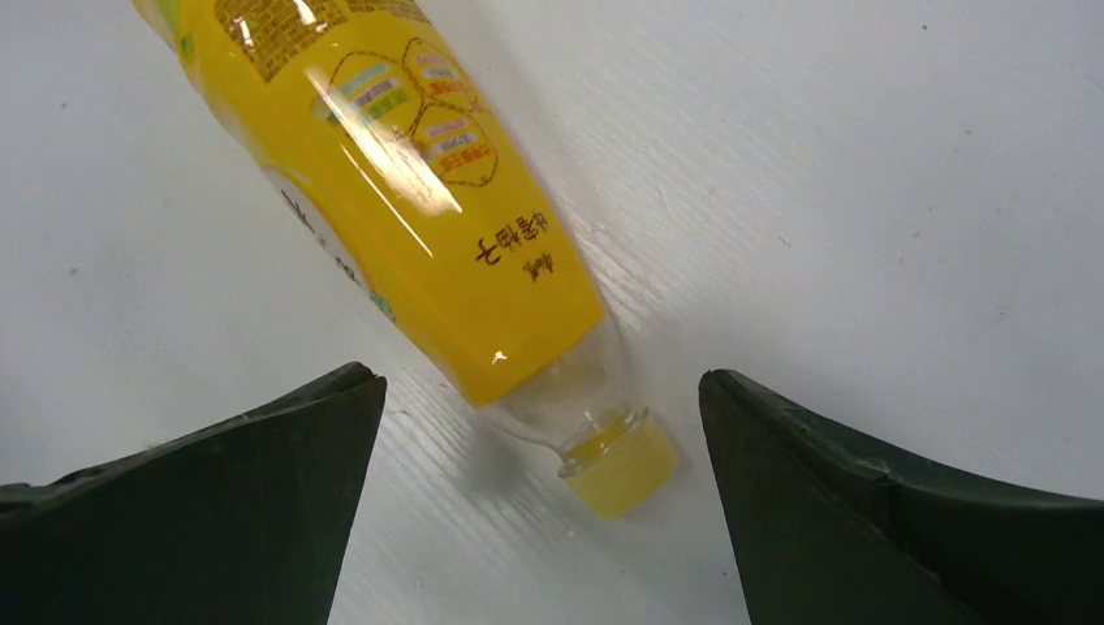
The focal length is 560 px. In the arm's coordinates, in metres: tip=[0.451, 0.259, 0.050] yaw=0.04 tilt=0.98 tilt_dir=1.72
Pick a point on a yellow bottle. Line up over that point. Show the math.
Yellow bottle: pixel (331, 81)
Spot straight below the gripper: (539, 378)
Offset right in the image ≈ -0.049 m
Offset up in the image ≈ 0.075 m
Image right, in the arm's axes = (cos(yaw), sin(yaw)) = (cos(0.04), sin(0.04)) = (0.999, 0.040)
Image up, in the arm's axes = (-sin(yaw), cos(yaw)) = (-0.040, 0.999)
Move = offset right × image right + offset up × image up = -0.049 × (0.999, 0.040) + 0.075 × (-0.040, 0.999) = (-0.052, 0.073) m
Goal = tip + move = (0.451, 0.259) + (-0.052, 0.073) = (0.399, 0.332) m
Distance to move = √((-0.052)² + 0.073²) = 0.090 m
Lined up already (within 0.02 m)? 0.090 ≥ 0.02, so no
